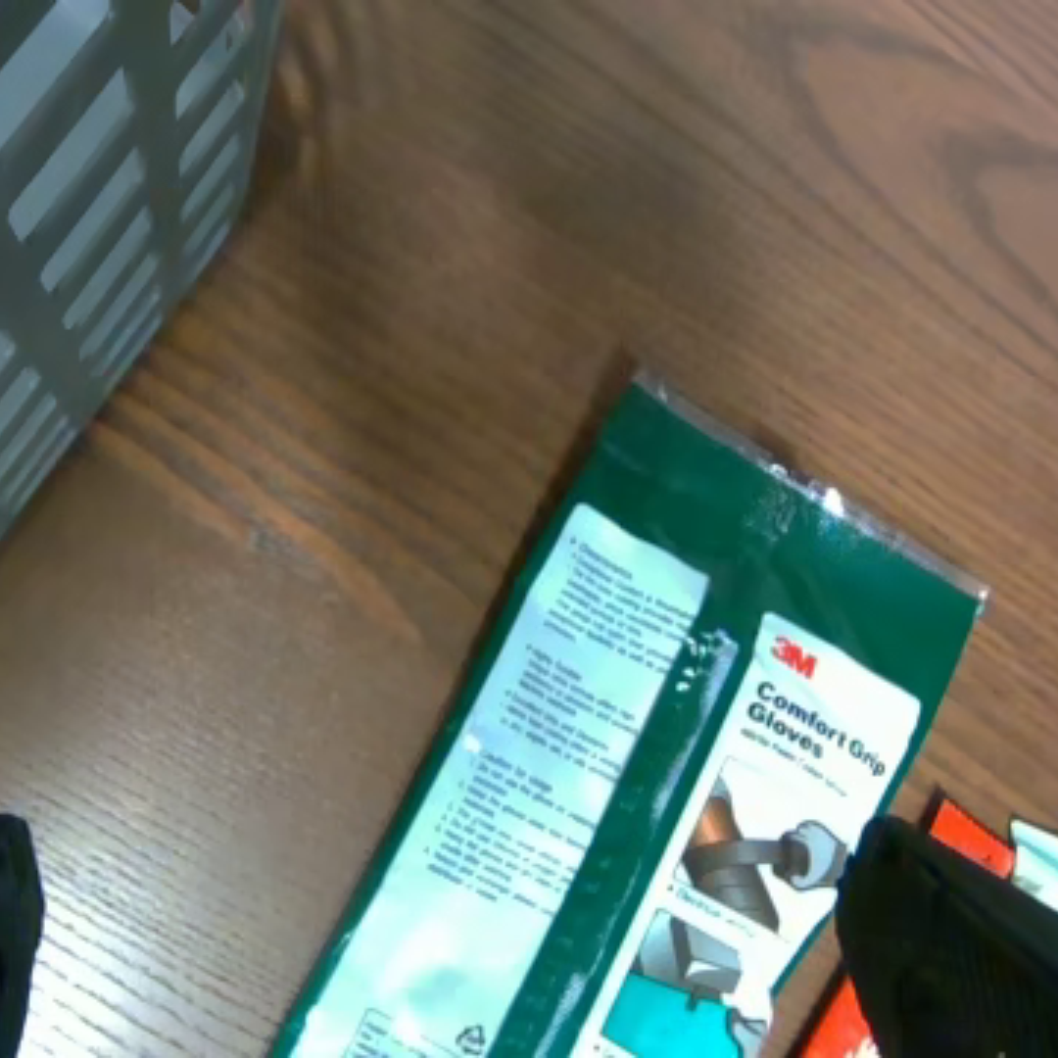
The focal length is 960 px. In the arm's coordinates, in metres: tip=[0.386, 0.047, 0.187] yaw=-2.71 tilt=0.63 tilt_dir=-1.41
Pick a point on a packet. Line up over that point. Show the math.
Packet: pixel (677, 745)
Spot straight below the gripper: (311, 737)
Offset right in the picture ≈ 0.106 m
Offset up in the picture ≈ -0.002 m
Picture right, in the arm's axes = (cos(yaw), sin(yaw)) = (cos(-2.71), sin(-2.71)) = (-0.908, -0.418)
Picture up, in the arm's axes = (-sin(yaw), cos(yaw)) = (0.418, -0.908)
Move = offset right · picture right + offset up · picture up = 0.106 · (-0.908, -0.418) + (-0.002) · (0.418, -0.908) = (-0.097, -0.042) m
Target = tip + move = (0.386, 0.047) + (-0.097, -0.042) = (0.289, 0.005) m
Distance to move = √((-0.097)² + (-0.042)²) = 0.106 m
Lined up before moving (within 0.02 m)? 0.106 ≥ 0.02, so no
